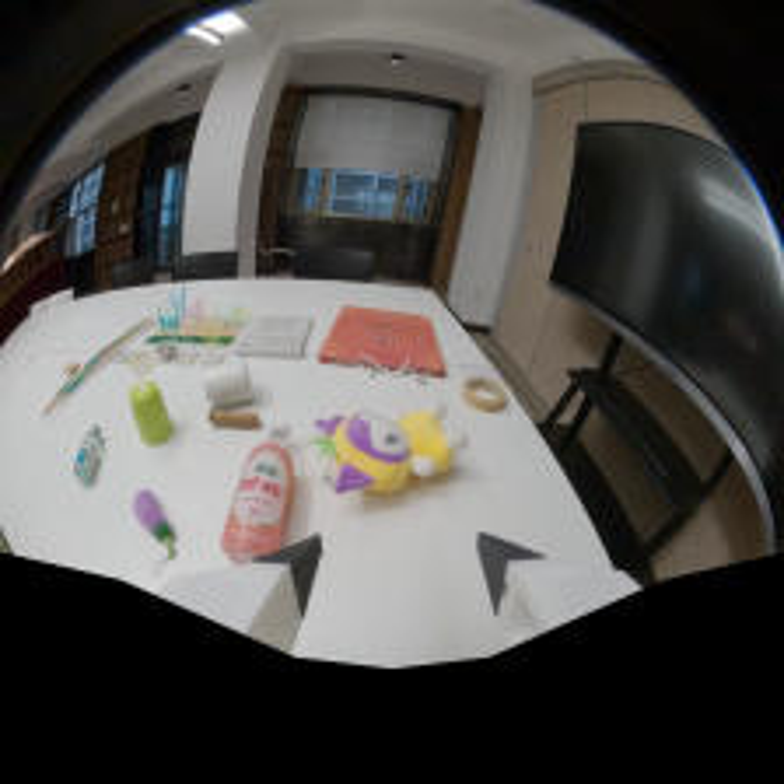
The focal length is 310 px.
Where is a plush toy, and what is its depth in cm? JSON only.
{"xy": [376, 453], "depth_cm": 36.9}
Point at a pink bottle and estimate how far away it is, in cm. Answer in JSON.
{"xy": [257, 519], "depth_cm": 27.6}
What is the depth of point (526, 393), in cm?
212.8
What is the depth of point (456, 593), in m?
0.30
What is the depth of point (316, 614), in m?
0.25
